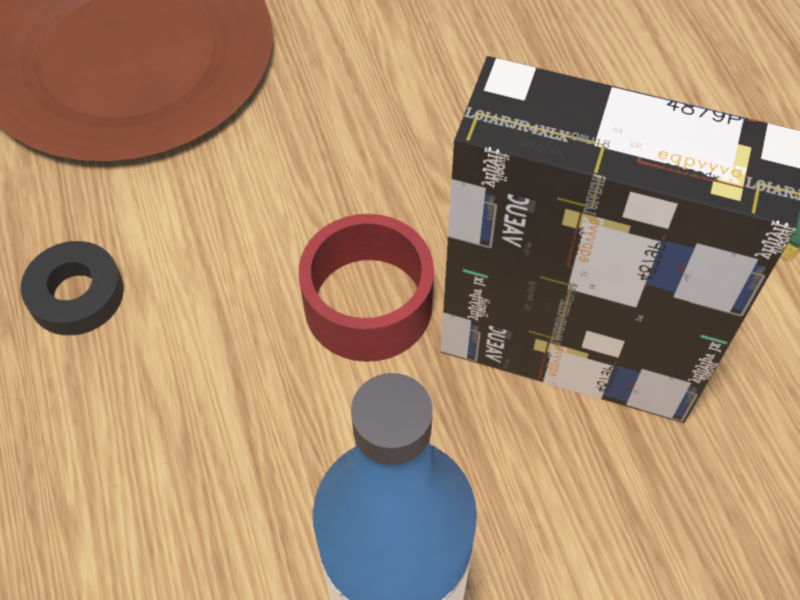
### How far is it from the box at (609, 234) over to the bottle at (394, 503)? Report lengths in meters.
0.209 meters.

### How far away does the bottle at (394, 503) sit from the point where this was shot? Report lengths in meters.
0.421 meters.

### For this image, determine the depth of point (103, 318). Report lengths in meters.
0.738 meters.

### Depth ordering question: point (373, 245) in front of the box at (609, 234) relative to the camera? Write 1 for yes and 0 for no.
0

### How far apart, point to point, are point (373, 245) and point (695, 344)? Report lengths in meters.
0.247 meters.

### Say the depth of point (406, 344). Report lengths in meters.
0.724 meters.

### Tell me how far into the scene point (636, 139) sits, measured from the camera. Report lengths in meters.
0.526 meters.

